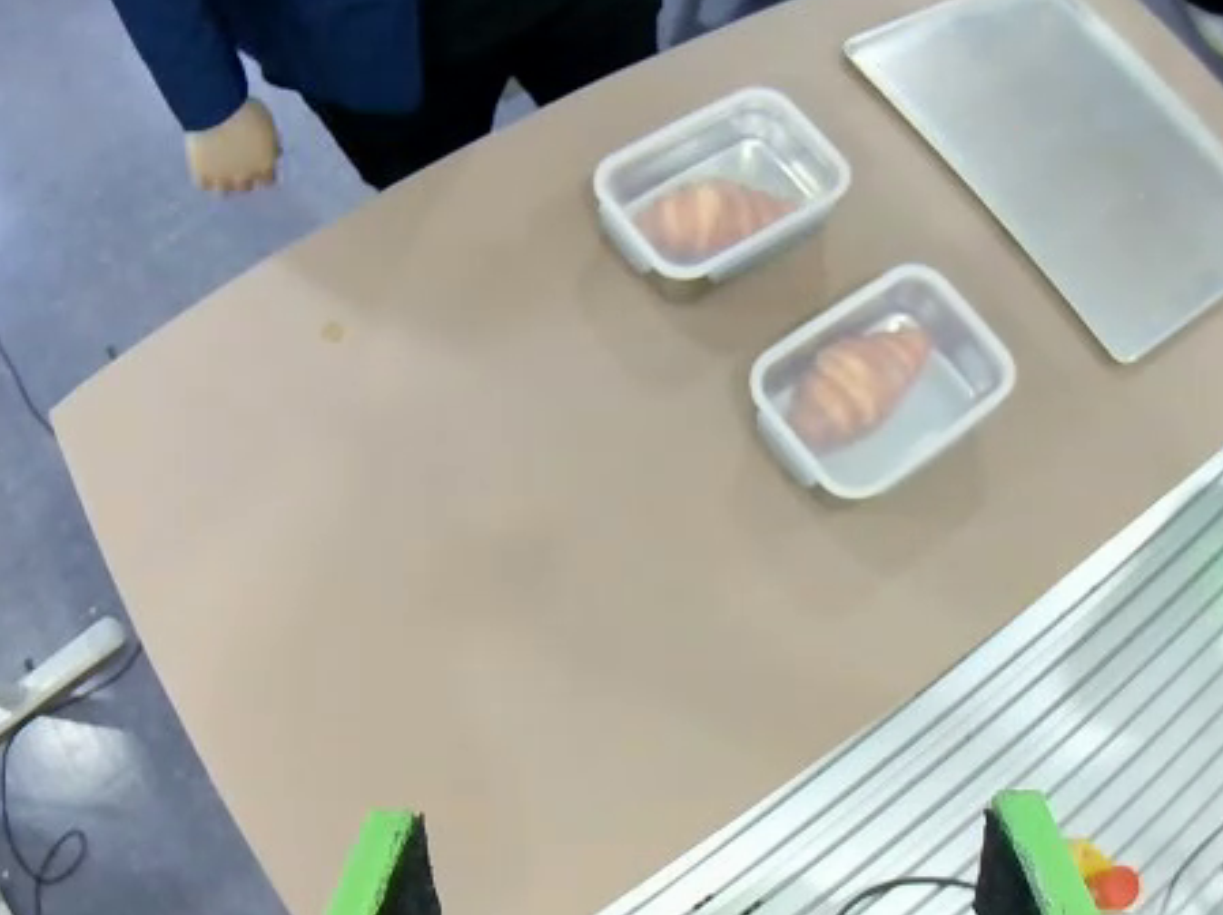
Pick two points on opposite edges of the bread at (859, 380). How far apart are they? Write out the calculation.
Physical size ≈ 7.2 cm
Endpoints: (826, 348), (892, 413)
Size in the image = sqrt((892 - 826)^2 + (413 - 348)^2) = 93 px
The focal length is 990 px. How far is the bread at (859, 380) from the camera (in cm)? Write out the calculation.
Distance = focal length * physical size / size in the image = 990 * 7.2 / 93 = 76.6 cm
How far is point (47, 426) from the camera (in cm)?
159.6
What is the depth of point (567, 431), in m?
0.751
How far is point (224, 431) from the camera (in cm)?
72.6
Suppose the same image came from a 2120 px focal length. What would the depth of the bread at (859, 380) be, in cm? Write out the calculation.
Distance = focal length * physical size / size in the image = 2120 * 7.2 / 93 = 164.1 cm
